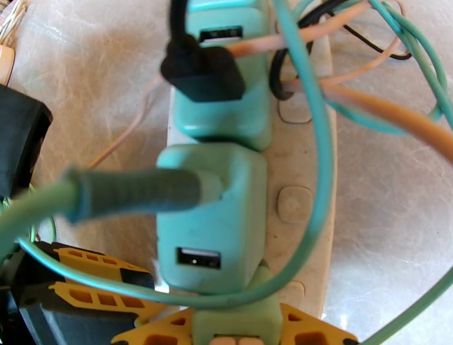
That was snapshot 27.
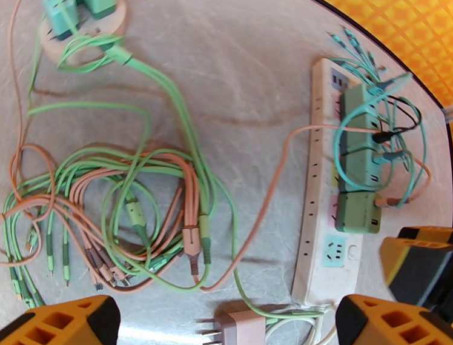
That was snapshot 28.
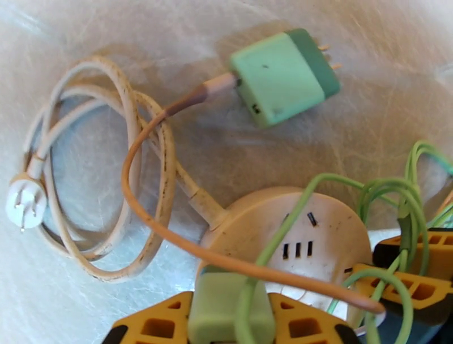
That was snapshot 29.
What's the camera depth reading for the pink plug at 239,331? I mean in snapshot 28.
19.7 centimetres
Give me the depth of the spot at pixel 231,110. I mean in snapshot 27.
7.1 centimetres
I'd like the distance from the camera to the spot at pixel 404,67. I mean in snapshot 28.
46.5 centimetres
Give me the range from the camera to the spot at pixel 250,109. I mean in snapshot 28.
27.2 centimetres
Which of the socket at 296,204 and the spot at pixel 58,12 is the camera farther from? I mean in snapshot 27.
the spot at pixel 58,12
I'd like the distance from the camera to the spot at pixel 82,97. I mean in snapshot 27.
16.1 centimetres
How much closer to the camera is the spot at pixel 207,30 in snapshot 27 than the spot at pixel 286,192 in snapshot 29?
3.1 centimetres
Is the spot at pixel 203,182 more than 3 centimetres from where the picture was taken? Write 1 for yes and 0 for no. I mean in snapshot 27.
1
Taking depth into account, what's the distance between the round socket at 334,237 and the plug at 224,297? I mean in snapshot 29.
6.5 centimetres
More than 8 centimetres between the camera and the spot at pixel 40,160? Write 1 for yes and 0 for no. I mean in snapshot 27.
1
